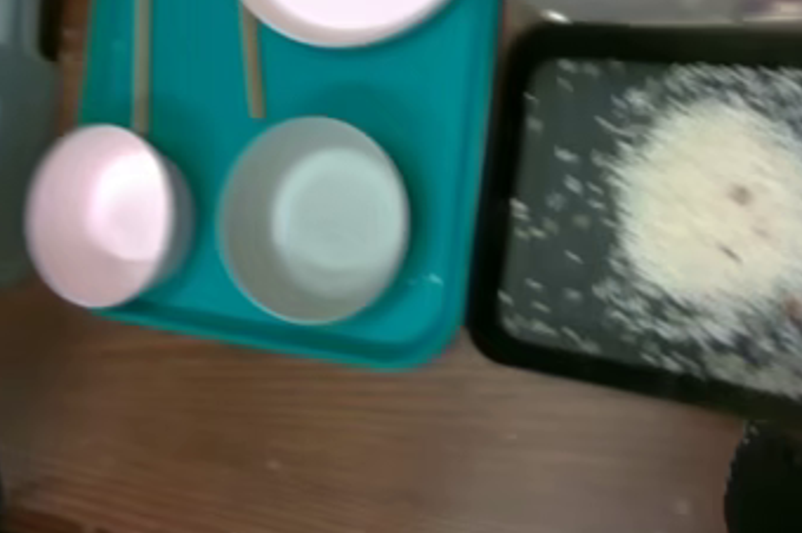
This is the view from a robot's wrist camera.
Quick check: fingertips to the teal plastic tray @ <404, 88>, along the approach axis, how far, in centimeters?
38.9 cm
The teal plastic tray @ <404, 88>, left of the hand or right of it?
right
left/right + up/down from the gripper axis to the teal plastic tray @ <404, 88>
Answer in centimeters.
2.6 cm right and 7.5 cm down
